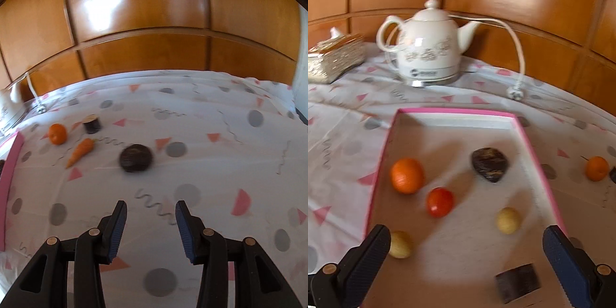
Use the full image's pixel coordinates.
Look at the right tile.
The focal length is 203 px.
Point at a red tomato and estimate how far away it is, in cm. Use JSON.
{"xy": [440, 202], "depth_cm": 19.5}
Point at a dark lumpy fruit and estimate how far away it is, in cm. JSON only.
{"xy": [489, 159], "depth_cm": 23.9}
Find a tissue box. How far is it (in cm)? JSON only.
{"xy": [334, 58], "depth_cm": 38.4}
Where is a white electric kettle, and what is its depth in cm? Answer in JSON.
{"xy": [431, 44], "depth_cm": 34.8}
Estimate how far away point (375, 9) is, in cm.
45.3
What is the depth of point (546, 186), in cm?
22.0
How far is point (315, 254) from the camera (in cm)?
15.3
